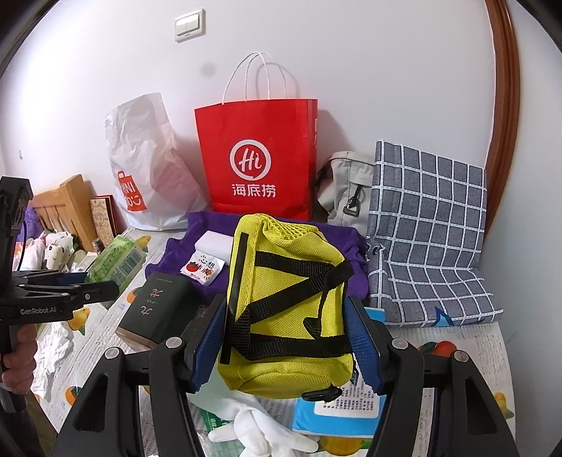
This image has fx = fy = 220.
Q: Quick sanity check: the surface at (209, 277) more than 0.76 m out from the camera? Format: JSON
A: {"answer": false}
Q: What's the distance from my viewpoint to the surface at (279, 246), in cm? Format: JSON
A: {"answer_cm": 12.1}
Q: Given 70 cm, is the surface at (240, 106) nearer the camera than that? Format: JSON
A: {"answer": true}
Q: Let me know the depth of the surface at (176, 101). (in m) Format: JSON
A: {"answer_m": 0.480}
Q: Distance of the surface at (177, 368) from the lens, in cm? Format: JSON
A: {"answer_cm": 5.8}
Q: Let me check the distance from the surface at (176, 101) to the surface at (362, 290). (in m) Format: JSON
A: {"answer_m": 0.614}
